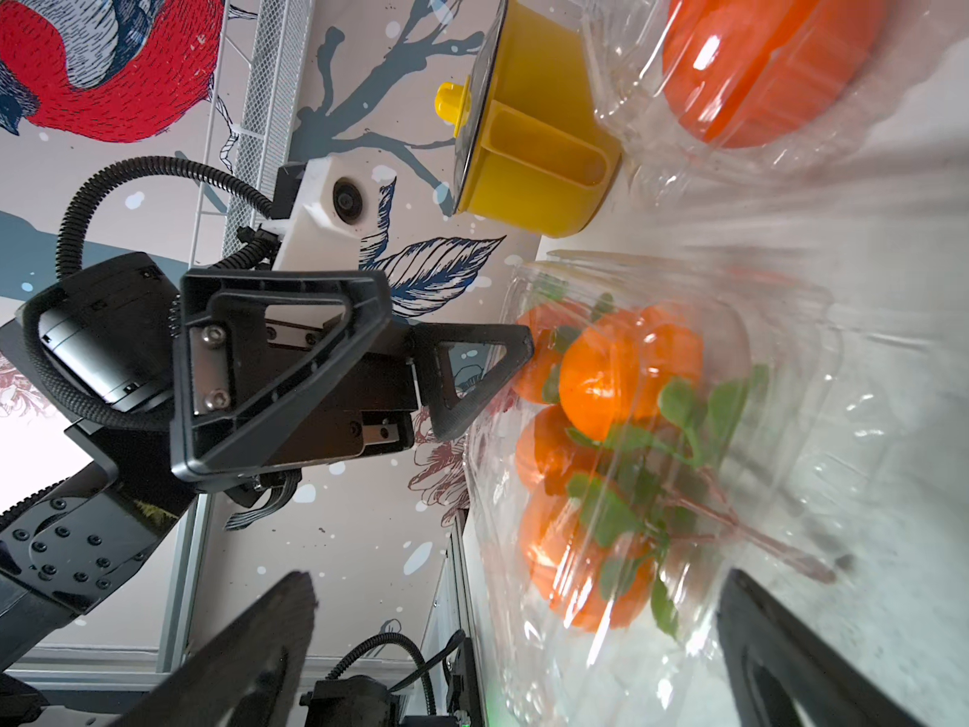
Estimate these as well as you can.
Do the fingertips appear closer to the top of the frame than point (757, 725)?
yes
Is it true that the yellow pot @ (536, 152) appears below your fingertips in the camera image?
no
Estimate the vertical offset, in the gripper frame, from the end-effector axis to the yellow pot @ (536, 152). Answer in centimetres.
8.1 centimetres up
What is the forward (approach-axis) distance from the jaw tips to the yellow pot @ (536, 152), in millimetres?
256 millimetres
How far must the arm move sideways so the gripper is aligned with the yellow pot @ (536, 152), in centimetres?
1.3 centimetres right
